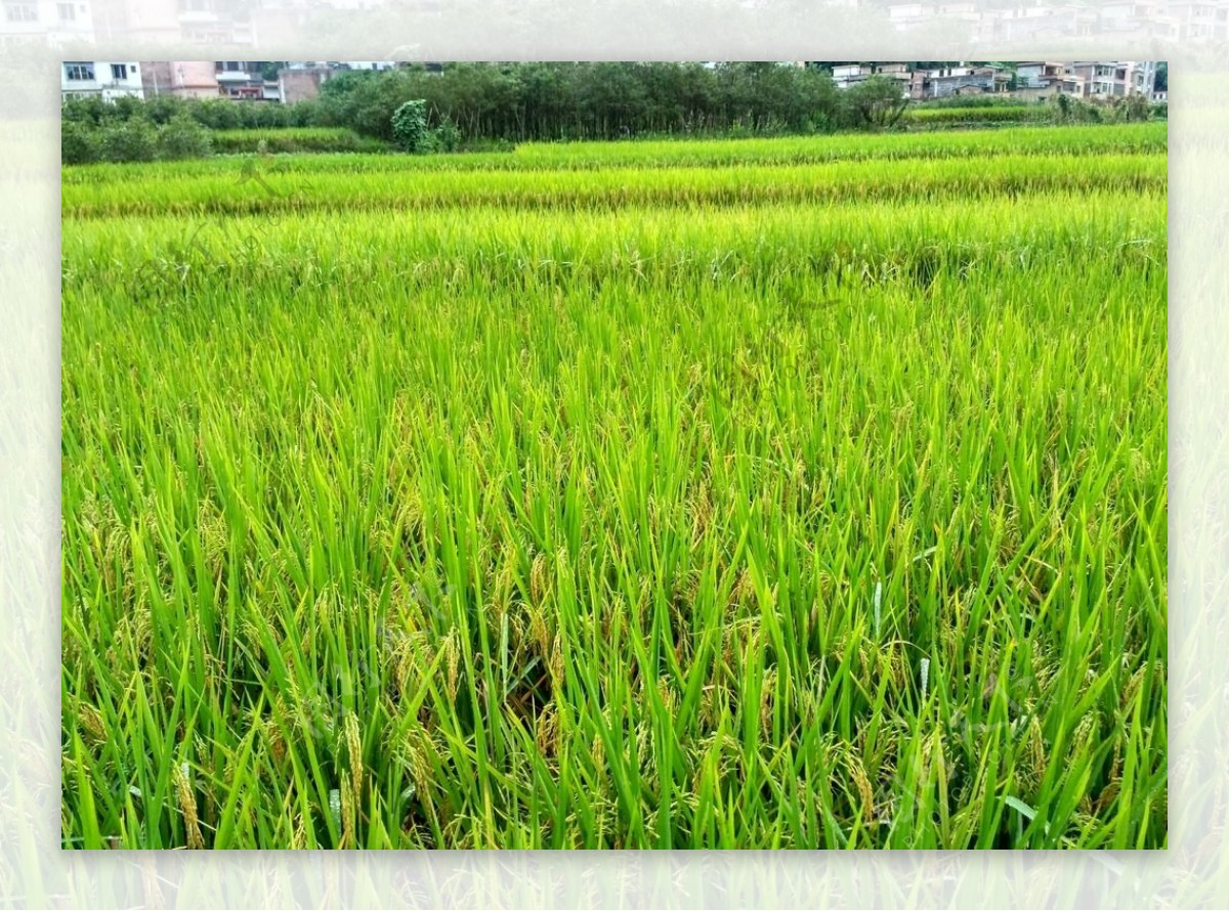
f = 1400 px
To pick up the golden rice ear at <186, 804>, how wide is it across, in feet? That'd be about 0.1 ft.
